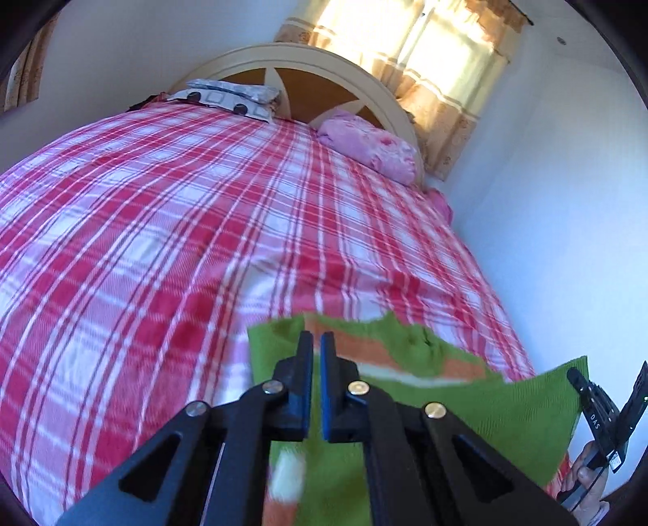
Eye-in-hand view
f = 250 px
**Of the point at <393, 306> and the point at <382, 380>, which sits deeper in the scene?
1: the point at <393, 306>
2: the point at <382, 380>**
1

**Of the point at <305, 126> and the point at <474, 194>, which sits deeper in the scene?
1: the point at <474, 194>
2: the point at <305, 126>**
1

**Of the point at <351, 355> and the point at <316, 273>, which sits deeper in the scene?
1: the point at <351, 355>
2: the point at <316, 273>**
2

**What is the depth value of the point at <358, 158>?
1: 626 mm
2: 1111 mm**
2

